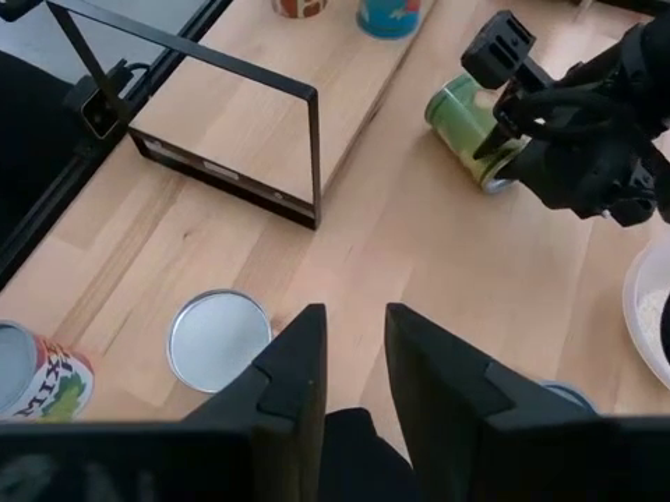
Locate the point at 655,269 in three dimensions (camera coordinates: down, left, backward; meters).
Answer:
(0.016, -0.270, -0.393)

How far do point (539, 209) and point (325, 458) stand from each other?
30.3 centimetres

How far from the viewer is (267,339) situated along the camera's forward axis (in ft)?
0.956

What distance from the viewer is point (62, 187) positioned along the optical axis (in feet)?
1.439

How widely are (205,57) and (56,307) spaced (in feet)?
0.865

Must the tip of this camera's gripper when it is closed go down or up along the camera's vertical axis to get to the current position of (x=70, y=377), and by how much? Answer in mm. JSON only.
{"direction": "down", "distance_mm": 76}

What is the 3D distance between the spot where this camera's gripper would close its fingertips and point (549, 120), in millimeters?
260

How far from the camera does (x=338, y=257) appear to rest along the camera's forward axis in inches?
16.53

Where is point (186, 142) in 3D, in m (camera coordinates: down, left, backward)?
(-0.099, 0.137, -0.412)

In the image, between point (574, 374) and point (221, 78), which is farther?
point (221, 78)

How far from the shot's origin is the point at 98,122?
43.8cm

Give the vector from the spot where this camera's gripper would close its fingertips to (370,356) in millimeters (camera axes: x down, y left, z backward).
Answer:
(70, -23, -274)

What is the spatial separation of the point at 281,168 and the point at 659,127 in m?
0.273

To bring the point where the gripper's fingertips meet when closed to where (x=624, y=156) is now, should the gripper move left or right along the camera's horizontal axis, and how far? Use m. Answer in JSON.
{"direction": "right", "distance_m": 0.169}

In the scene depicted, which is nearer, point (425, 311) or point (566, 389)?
point (566, 389)

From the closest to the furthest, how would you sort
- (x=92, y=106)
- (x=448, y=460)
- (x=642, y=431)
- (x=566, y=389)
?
(x=642, y=431) → (x=448, y=460) → (x=566, y=389) → (x=92, y=106)

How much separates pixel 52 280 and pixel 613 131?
0.452 m

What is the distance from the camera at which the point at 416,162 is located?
0.465 metres

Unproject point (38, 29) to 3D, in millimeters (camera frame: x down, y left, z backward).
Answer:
(-792, 1063, -1574)

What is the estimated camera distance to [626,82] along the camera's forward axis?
26.9 cm

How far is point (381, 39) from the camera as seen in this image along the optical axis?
0.475 metres

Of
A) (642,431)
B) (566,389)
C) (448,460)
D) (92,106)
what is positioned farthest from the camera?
(92,106)

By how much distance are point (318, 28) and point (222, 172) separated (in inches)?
7.69

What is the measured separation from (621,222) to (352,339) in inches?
8.89

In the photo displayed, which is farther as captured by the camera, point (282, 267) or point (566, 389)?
point (282, 267)

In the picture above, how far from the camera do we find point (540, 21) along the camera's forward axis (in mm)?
553

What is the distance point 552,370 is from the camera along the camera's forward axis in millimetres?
382
